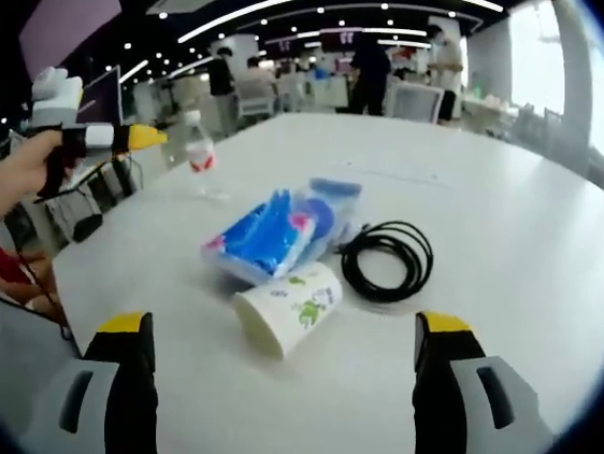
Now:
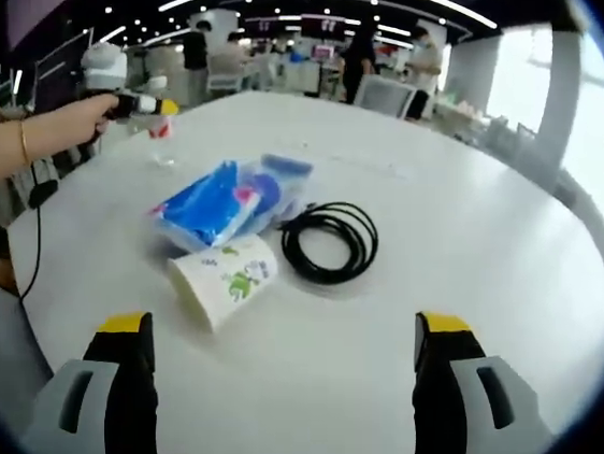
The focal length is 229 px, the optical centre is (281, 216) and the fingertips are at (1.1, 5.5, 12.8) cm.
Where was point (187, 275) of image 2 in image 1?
[258, 308]
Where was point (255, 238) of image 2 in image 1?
[318, 265]
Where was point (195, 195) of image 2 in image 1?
[253, 227]
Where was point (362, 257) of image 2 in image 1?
[418, 274]
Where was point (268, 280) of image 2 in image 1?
[333, 305]
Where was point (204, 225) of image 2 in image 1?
[265, 255]
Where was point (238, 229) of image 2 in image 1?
[298, 257]
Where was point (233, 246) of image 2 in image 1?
[299, 276]
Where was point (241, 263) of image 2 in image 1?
[309, 291]
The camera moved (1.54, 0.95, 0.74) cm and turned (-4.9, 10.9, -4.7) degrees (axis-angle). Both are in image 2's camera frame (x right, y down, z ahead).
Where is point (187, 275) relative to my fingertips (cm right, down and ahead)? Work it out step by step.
Match in image 1: (258, 308)
Lens distortion: too large to triangulate
Estimated depth: about 14.7 cm
Right of the camera: about -6.6 cm
Down from the camera: about 4.2 cm
Offset = (right, down, depth) - fingertips = (-6.6, 4.2, 14.7) - (1.1, 5.5, 12.8) = (-7.7, -1.3, 1.9) cm
Would the fingertips close on that exact spot? no
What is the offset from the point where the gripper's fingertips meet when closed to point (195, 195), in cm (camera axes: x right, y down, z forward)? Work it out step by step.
Match in image 1: (253, 227)
Lens distortion: too large to triangulate
Estimated depth: about 22.9 cm
Right of the camera: about -9.1 cm
Down from the camera: about -2.2 cm
Offset = (right, down, depth) - fingertips = (-9.1, -2.2, 22.9) - (1.1, 5.5, 12.8) = (-10.2, -7.7, 10.1) cm
Would the fingertips close on that exact spot? no
